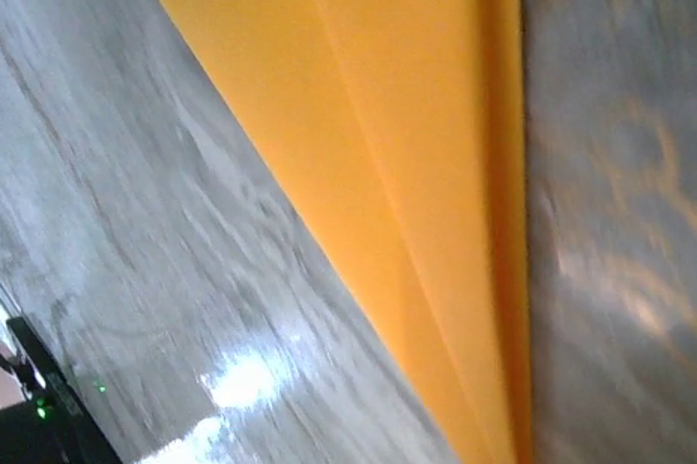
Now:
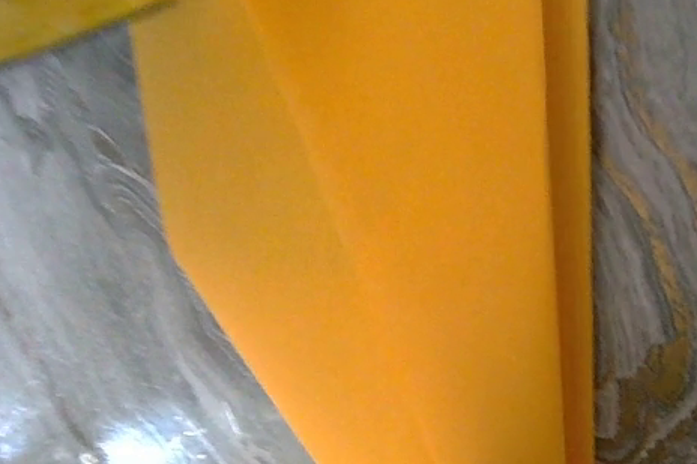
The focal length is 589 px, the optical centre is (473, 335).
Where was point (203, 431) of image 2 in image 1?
[209, 194]
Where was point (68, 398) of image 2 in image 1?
[111, 216]
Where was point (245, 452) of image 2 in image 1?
[247, 202]
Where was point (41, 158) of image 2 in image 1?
out of view
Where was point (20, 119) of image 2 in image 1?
out of view
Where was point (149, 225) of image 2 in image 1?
out of view
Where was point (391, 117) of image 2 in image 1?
out of view
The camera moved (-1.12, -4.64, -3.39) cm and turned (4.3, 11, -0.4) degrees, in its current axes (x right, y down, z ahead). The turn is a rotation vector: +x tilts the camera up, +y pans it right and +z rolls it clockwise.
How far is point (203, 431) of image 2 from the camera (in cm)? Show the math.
Same point in image 1: (209, 194)
Lens distortion: small
Without the rotation = (209, 194) rotated by (-4.3, -11, 0.4) degrees = (65, 224)
Parallax in y = 224 - 431 = -207 px
Pixels from centre = 224 - 335 = -111 px
Depth = (focal length * move down - pixels from centre * move ahead) / parallax = (589 * (-4.64) - (-111) * (-3.39)) / (-207) = (-2732.96 - 376.29) / (-207) = -3109.25 / (-207) = 15.0 cm
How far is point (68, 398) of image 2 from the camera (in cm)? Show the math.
Same point in image 1: (111, 216)
Lens distortion: small
Without the rotation = (111, 216) rotated by (-4.3, -11, 0.4) degrees = (-60, 243)
Parallax in y = 243 - 398 = -155 px
Pixels from centre = 243 - 335 = -92 px
Depth = (focal length * move down - pixels from centre * move ahead) / parallax = (589 * (-4.64) - (-92) * (-3.39)) / (-155) = (-2732.96 - 311.88) / (-155) = -3044.84 / (-155) = 19.6 cm
